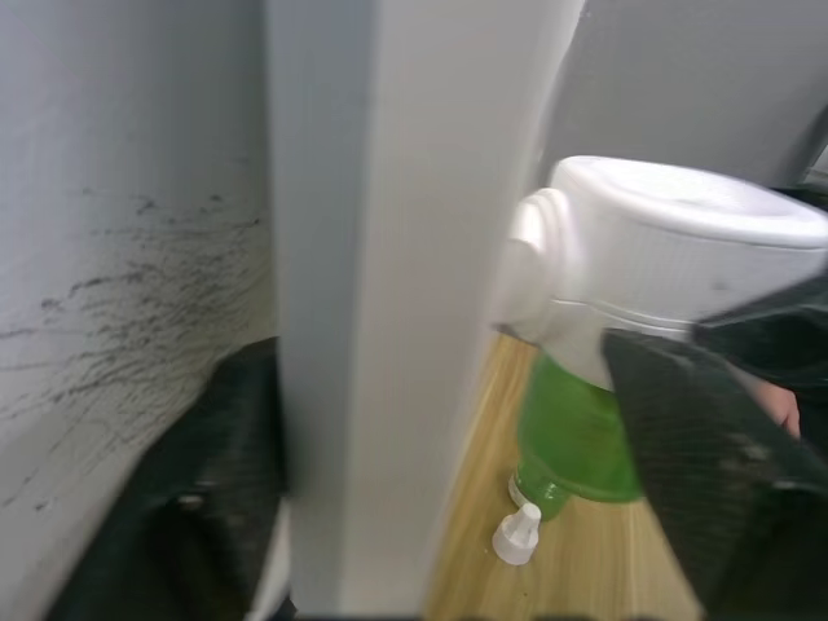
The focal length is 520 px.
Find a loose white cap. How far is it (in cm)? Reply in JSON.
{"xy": [518, 533], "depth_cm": 34.8}
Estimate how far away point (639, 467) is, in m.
0.08
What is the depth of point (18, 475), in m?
0.08
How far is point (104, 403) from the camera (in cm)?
8.6
